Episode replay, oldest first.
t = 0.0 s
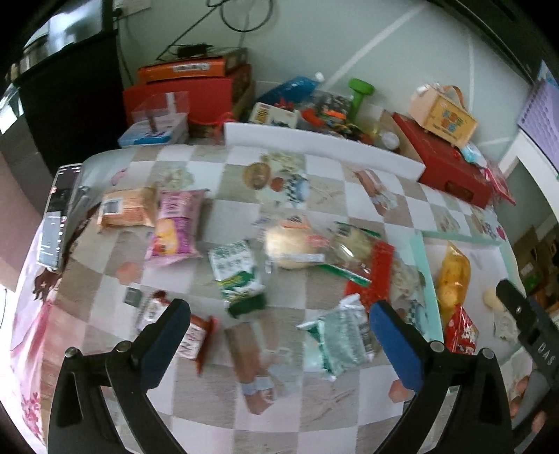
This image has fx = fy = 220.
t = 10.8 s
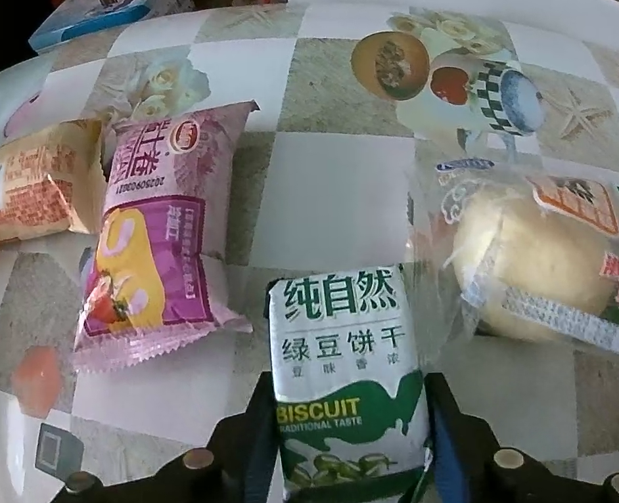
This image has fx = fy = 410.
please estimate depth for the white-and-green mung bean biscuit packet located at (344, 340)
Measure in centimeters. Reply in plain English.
The white-and-green mung bean biscuit packet located at (344, 340) is at a depth of 10.6 centimeters.

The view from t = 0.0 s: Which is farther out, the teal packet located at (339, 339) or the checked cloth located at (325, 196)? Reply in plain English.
Seen from the camera, of the teal packet located at (339, 339) and the checked cloth located at (325, 196) the further one is the checked cloth.

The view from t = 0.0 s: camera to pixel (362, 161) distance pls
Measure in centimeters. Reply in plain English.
The z-distance from the camera to pixel (362, 161) is 36.3 centimeters.

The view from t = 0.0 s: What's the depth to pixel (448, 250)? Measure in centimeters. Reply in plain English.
From the lens, pixel (448, 250) is about 24.0 centimeters away.

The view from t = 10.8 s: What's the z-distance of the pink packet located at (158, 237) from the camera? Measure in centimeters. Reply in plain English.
Looking through the camera, the pink packet located at (158, 237) is about 11.5 centimeters away.

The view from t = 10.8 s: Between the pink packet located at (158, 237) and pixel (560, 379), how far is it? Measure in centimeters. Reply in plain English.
Going straight from pixel (560, 379) to the pink packet located at (158, 237) covers 14.2 centimeters.

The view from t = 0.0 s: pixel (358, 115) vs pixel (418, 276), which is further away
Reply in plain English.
Of pixel (358, 115) and pixel (418, 276), the more distant from the viewpoint is pixel (358, 115).

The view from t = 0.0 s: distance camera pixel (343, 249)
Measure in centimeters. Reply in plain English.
Pixel (343, 249) sits 23.1 centimeters from the camera.

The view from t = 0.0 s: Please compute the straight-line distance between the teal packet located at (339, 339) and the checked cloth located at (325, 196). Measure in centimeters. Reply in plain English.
The checked cloth located at (325, 196) lies at a distance from the teal packet located at (339, 339) of about 19.9 centimeters.

